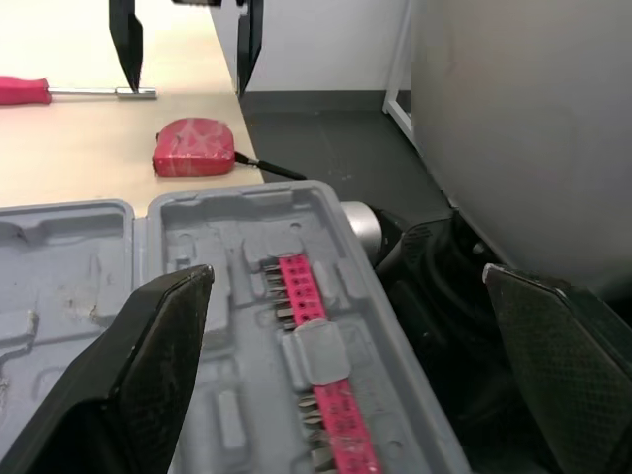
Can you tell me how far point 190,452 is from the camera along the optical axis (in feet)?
0.512

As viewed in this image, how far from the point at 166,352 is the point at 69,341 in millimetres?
151

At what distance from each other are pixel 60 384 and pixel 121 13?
0.879 ft

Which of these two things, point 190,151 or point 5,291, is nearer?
point 5,291

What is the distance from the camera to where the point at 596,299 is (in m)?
0.072

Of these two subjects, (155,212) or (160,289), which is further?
(155,212)

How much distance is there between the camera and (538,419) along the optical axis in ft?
0.257

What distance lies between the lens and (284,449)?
16.3 centimetres

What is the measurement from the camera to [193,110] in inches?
14.27

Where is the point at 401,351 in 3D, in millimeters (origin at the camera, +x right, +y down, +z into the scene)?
(41, 55, 187)

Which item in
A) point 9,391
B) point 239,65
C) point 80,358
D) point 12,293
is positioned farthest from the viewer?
point 239,65

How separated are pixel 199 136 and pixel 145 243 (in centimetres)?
11.4

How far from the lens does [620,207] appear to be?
0.108m

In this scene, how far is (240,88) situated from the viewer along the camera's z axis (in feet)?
0.960

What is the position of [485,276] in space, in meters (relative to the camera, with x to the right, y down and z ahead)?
(0.044, 0.010, 0.102)

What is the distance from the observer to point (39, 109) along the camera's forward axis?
339 millimetres

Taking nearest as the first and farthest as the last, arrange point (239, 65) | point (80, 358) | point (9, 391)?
point (80, 358), point (9, 391), point (239, 65)

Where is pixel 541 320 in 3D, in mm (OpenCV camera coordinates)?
(45, 17, 78)

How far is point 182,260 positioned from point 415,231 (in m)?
0.161

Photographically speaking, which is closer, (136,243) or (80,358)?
(80,358)

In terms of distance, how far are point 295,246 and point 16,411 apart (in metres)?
0.148

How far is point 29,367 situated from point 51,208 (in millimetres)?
93

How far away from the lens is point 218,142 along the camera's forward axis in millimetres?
301
